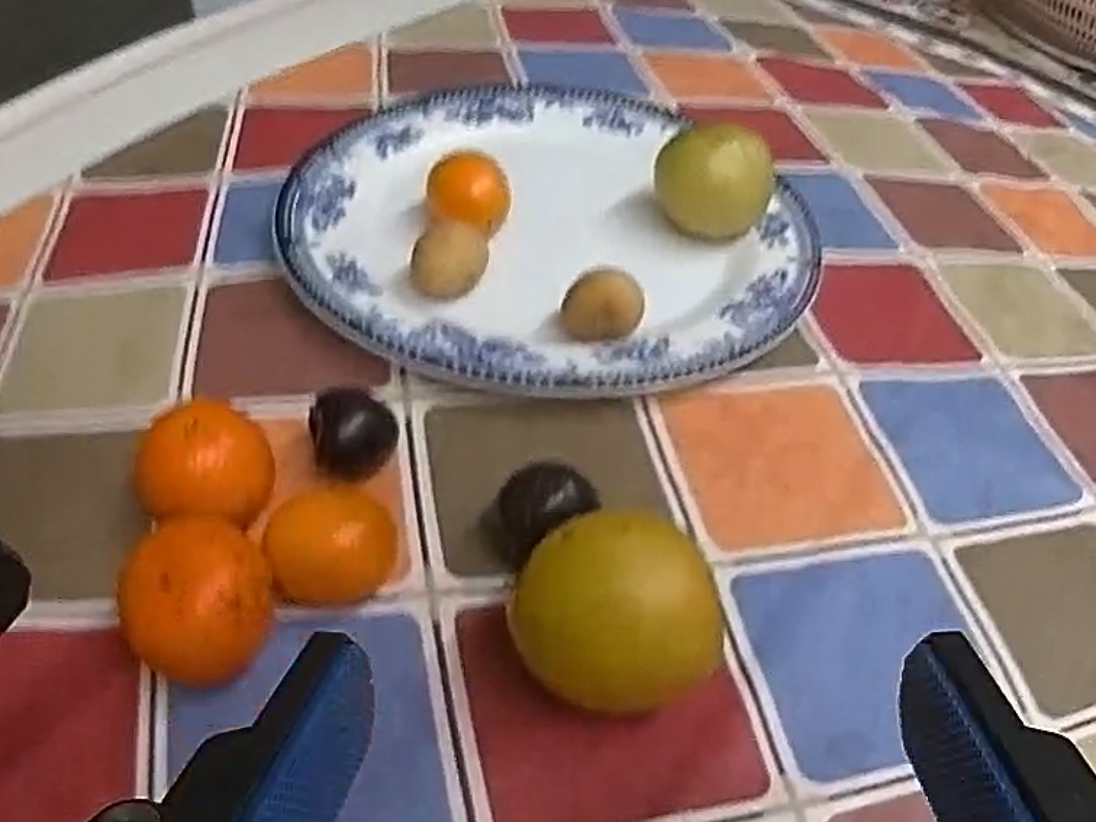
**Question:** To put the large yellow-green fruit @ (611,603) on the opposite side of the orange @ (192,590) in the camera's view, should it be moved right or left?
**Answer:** Left.

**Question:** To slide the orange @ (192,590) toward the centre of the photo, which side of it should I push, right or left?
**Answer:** Left.

